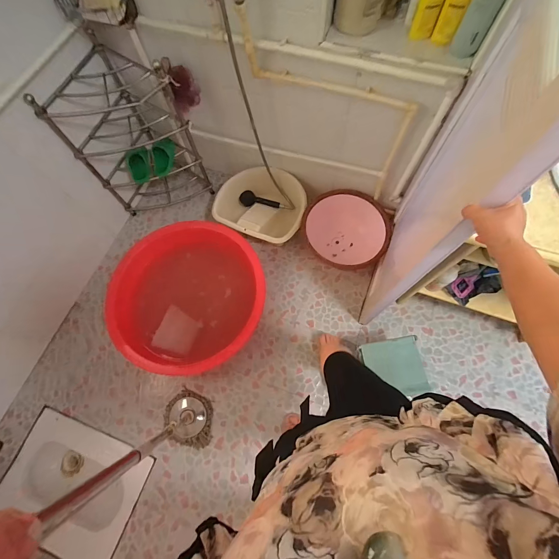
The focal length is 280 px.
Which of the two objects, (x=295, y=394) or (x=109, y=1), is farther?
(x=295, y=394)

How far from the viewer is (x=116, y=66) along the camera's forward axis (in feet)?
3.909

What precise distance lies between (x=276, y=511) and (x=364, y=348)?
937mm

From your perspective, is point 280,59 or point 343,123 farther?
point 343,123

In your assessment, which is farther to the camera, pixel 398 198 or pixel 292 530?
pixel 398 198

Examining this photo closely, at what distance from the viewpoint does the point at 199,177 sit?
160.2 centimetres

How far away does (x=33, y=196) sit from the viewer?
1128mm

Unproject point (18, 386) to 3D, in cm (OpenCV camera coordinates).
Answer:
(-107.2, 43.9, 114.9)

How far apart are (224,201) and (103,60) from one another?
2.372 feet

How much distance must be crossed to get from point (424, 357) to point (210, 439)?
99.0 cm

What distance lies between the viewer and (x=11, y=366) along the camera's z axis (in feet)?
3.708

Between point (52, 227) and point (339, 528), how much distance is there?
5.011ft

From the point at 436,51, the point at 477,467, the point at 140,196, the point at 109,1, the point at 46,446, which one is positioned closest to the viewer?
the point at 477,467

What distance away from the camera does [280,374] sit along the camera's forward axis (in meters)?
1.229

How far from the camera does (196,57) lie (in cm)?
111.5

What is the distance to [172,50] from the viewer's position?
1.095m

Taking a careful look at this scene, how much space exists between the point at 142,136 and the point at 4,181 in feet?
2.054

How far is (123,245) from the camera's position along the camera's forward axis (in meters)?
1.503

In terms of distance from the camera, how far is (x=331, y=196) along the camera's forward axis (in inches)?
54.66

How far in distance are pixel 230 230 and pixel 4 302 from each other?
3.092 ft

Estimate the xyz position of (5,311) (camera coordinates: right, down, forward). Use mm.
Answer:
(-1087, 127, 1110)

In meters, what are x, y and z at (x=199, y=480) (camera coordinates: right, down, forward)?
(-0.307, 0.775, 1.076)

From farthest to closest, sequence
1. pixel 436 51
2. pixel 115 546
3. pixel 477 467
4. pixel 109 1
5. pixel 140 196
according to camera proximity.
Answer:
pixel 140 196 → pixel 115 546 → pixel 436 51 → pixel 109 1 → pixel 477 467
